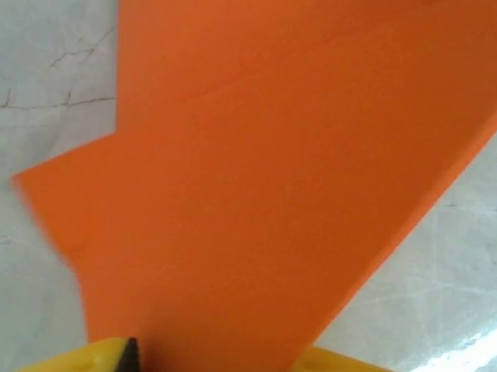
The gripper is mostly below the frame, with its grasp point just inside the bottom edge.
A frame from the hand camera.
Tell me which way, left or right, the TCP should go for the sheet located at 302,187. right
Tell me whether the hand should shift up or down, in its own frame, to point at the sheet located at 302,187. up
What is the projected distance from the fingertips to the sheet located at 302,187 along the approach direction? 9 mm
